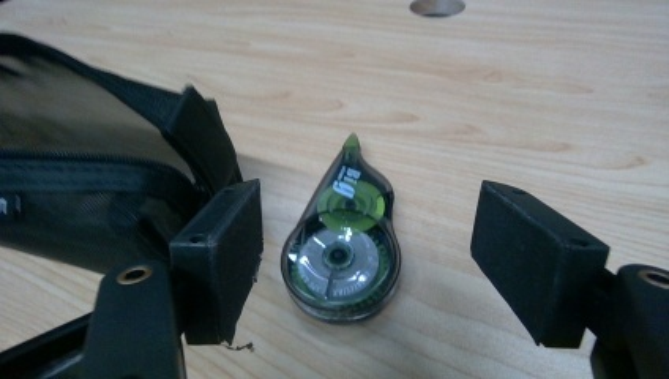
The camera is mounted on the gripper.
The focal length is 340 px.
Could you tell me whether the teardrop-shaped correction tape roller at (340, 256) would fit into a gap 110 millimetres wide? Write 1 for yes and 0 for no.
1
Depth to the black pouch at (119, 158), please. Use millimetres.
about 110 millimetres
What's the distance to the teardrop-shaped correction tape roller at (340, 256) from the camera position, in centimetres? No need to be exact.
about 14 centimetres
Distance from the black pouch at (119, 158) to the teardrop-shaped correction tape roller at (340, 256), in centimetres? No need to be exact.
about 9 centimetres
